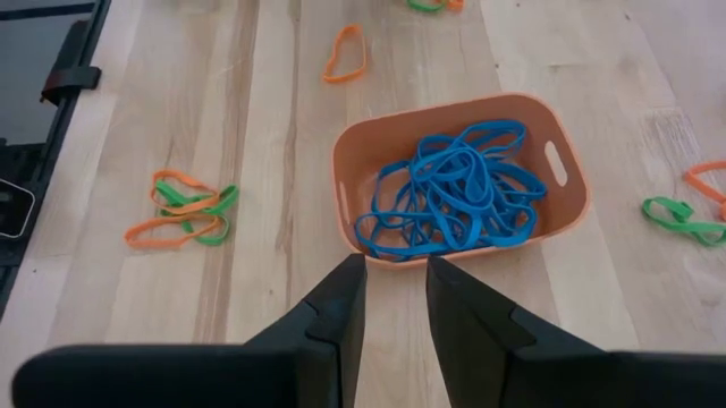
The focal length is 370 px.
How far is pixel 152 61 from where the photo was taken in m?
0.385

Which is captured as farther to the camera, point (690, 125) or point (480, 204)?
point (690, 125)

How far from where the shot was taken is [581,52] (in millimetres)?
337

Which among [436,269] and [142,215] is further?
[142,215]

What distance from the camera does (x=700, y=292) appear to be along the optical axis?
24.6 cm

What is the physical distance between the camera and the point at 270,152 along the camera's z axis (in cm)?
32.5

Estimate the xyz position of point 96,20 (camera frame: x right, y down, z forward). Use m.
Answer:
(-0.309, -0.213, 0.419)

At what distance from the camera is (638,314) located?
24.5 centimetres

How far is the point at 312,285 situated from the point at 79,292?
18.8 cm

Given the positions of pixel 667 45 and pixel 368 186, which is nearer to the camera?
pixel 368 186

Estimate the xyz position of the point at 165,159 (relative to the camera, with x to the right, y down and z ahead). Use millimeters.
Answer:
(-182, -42, 332)

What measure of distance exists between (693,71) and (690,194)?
123mm

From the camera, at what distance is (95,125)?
1.170 feet

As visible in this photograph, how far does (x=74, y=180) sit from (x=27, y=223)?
0.162ft

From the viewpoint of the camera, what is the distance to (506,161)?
28.4 centimetres

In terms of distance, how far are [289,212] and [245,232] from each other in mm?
39

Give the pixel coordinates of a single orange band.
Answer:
[345, 51]

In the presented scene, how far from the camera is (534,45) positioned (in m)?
0.345
